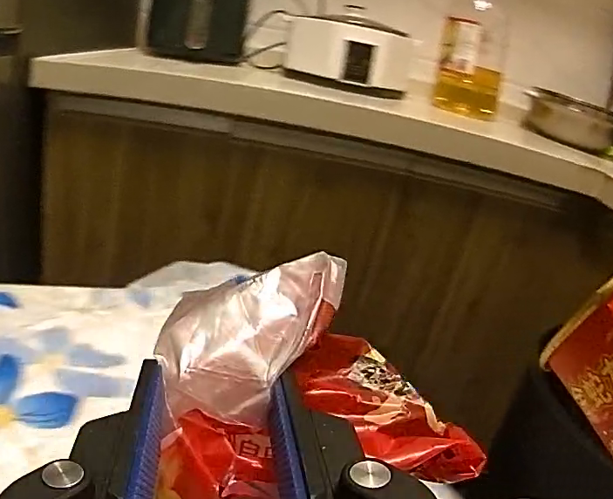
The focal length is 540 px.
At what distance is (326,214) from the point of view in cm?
87.3

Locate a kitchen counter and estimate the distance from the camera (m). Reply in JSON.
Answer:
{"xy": [310, 108], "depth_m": 0.797}

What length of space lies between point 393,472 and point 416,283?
85.8cm

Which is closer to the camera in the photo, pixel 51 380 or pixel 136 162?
pixel 51 380

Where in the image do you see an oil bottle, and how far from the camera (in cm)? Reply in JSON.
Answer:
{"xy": [472, 47], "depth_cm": 107.5}

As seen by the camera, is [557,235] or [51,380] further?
[557,235]

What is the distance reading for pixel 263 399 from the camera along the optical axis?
11.3cm

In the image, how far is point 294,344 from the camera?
119mm

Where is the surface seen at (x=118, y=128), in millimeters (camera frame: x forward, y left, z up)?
(817, 304, 200)

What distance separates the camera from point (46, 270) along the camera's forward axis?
92.2cm

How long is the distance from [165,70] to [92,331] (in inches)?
22.51

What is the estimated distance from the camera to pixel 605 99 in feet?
4.366

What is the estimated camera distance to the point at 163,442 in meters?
0.111

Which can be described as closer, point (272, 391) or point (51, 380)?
point (272, 391)

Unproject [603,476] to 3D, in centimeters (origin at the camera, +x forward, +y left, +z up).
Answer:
(25.1, -17.6, -12.7)

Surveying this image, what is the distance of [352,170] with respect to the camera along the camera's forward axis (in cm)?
84.6

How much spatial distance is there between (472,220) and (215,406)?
0.824 m

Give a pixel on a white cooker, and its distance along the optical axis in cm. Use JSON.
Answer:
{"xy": [350, 51], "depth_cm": 98.7}

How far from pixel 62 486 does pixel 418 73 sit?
1368mm

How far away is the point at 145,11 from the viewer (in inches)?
49.26
